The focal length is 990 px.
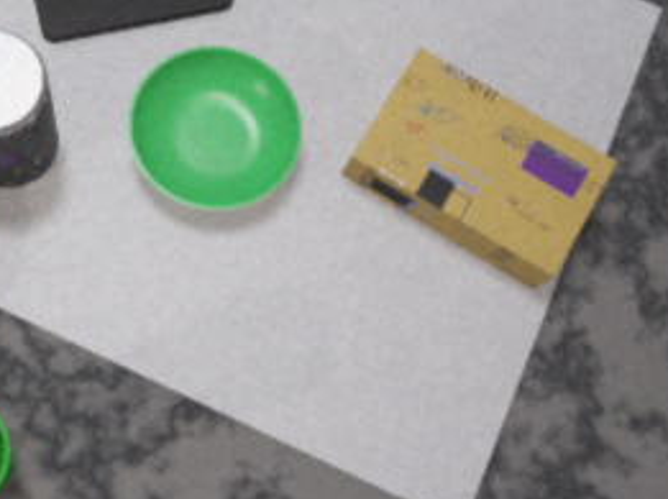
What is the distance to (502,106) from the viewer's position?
75.1 centimetres

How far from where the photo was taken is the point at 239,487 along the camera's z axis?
0.68m

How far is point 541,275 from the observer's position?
0.73 m

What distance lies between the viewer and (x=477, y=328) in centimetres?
74.4

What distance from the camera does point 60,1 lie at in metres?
0.74

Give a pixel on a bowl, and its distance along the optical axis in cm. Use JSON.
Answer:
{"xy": [213, 129], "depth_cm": 74.1}

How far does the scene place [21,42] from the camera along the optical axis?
0.62 m

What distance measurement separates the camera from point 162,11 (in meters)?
0.75

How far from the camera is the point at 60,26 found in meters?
0.73
